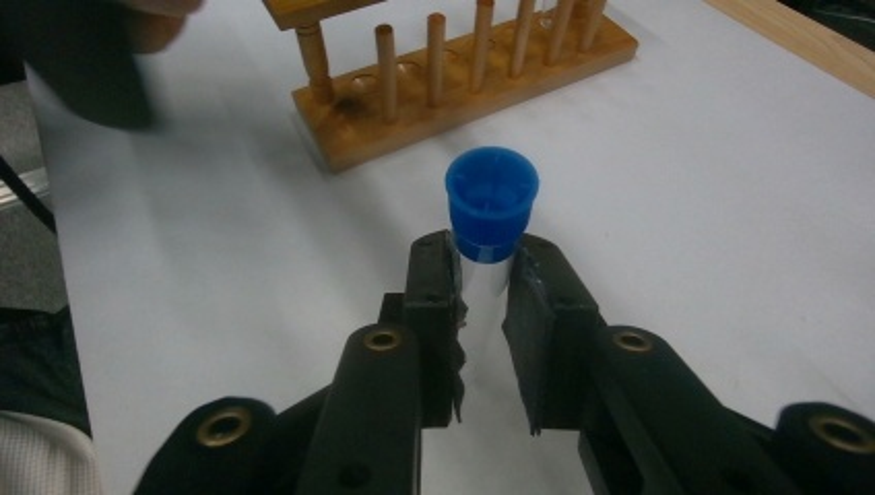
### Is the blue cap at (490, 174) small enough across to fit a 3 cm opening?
yes

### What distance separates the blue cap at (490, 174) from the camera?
6.9 cm

